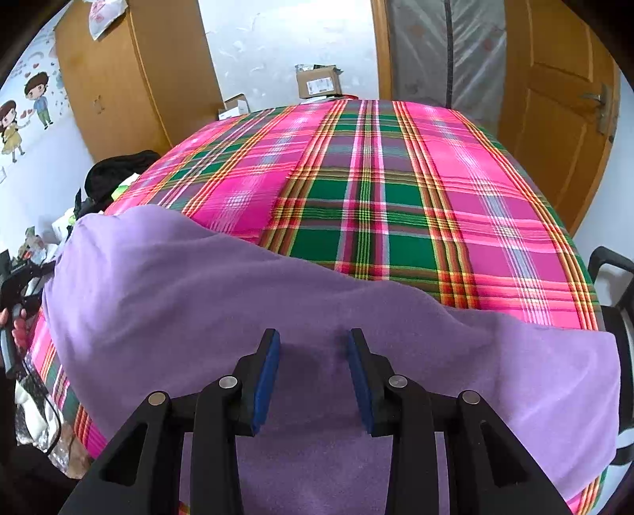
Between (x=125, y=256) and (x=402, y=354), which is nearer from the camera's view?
(x=402, y=354)

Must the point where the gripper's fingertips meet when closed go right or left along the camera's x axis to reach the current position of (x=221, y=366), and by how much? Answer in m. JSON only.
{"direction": "left", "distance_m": 0.055}

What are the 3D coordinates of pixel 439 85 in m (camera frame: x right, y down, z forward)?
(0.771, -1.175, 1.052)

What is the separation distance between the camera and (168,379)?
122mm

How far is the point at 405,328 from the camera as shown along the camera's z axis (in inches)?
4.91

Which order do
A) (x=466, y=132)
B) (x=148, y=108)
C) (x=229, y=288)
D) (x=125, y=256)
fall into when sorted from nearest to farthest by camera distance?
(x=229, y=288), (x=125, y=256), (x=466, y=132), (x=148, y=108)

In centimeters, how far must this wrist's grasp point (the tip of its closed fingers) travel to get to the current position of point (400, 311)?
4.8

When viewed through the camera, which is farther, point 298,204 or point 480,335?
point 298,204

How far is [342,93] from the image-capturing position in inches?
41.89

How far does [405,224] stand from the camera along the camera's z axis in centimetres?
20.0

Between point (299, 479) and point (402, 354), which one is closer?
point (299, 479)

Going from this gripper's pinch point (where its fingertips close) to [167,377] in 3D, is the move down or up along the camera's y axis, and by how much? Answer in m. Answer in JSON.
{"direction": "down", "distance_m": 0.030}

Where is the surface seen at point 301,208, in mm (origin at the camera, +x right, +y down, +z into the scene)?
(-14, -61, 228)

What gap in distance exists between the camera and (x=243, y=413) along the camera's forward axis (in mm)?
65

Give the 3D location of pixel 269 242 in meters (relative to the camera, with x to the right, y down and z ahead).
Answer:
(-0.040, -0.025, 0.204)

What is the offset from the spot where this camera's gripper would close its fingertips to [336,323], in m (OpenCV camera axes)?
(0.010, -0.008, 0.004)

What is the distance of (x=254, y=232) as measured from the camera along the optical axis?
21.5cm

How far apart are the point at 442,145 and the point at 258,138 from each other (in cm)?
31.8

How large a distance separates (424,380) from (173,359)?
0.148 metres

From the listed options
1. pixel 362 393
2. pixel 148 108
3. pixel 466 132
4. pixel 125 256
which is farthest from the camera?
pixel 148 108

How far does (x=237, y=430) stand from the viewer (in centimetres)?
6.3

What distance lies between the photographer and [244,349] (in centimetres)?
13.0

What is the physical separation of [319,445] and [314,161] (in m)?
0.297

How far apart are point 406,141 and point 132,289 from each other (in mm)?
388

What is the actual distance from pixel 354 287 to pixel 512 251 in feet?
0.502

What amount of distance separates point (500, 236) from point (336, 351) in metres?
0.183

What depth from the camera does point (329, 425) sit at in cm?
10.0
